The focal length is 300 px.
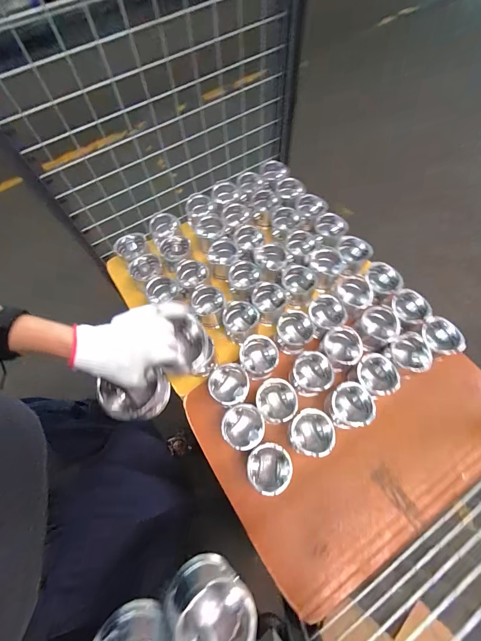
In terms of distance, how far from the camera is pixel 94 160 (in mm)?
697

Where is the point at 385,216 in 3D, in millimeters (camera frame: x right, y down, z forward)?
(750, -537, 1551)

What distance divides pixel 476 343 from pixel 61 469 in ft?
5.918

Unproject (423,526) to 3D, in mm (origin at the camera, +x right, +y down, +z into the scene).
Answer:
(374, 421, 615)

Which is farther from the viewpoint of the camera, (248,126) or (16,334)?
(248,126)

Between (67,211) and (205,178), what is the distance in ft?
1.297

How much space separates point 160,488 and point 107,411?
0.912 ft

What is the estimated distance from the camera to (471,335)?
1510 millimetres

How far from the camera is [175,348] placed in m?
0.436

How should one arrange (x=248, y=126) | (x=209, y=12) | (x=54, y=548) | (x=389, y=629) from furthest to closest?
(x=248, y=126), (x=209, y=12), (x=389, y=629), (x=54, y=548)

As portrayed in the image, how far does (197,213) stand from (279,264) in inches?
12.76

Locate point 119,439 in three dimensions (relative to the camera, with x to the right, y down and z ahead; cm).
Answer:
(-20.9, 20.6, 52.0)

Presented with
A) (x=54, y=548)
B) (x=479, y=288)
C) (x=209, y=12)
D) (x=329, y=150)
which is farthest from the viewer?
(x=479, y=288)

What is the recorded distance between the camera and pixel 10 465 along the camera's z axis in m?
0.220

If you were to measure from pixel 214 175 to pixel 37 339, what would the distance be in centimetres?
73.4

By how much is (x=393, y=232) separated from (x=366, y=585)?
152.3cm

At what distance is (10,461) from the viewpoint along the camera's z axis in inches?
8.70

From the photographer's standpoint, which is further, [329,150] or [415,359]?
[329,150]

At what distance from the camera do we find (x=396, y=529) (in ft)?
2.060

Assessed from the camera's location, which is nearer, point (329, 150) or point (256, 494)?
point (256, 494)

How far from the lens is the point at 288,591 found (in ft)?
1.943

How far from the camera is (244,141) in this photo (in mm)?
875

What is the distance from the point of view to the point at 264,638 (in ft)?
2.983
